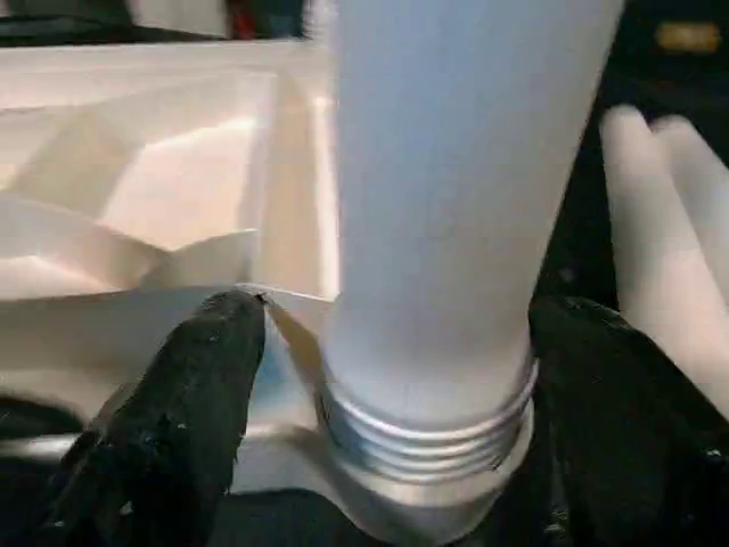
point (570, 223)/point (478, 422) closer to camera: Point (478, 422)
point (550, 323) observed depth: 8.8 cm
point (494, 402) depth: 8.7 cm
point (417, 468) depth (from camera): 8.8 cm
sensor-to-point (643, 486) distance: 6.7 cm
